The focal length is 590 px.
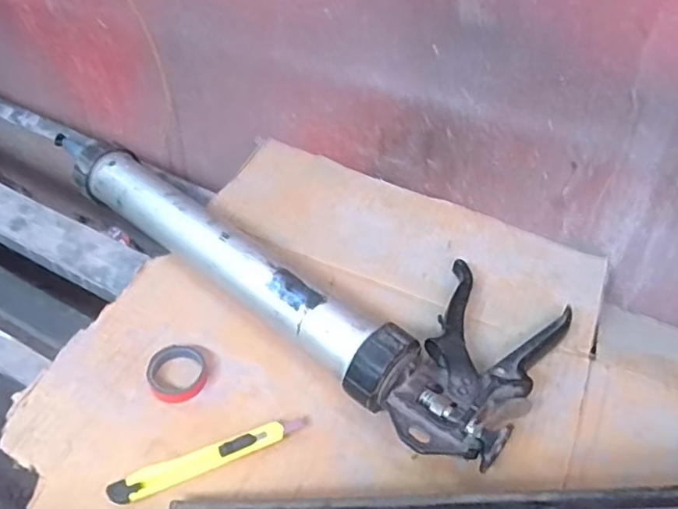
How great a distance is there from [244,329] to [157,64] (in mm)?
395

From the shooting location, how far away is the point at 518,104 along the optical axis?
52.9cm

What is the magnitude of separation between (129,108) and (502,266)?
0.561 m

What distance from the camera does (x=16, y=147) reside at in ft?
3.437

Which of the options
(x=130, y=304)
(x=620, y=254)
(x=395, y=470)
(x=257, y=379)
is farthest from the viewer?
(x=620, y=254)

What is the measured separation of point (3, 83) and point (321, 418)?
832 millimetres

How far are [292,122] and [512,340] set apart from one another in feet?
1.133

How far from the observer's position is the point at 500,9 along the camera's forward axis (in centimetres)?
48.1

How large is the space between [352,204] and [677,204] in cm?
30.9

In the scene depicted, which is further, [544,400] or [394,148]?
[394,148]

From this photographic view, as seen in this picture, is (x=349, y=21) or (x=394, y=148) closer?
(x=349, y=21)

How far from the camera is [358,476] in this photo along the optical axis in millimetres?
432

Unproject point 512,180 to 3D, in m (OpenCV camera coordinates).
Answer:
(0.174, -0.074, 0.590)

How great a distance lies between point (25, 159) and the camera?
1050 mm

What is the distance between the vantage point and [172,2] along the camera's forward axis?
66.3 centimetres

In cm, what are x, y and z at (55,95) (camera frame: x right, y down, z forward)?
(-43.2, -24.2, 89.8)

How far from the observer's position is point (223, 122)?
748mm

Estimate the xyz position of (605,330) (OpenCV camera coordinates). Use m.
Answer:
(0.247, 0.070, 0.546)

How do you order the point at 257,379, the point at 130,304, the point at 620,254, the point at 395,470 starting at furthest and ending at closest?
the point at 620,254 > the point at 130,304 > the point at 257,379 > the point at 395,470

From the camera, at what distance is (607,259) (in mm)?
595

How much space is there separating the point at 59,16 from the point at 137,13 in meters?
0.138

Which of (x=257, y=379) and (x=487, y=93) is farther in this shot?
(x=487, y=93)

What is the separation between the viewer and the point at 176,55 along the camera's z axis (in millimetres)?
713
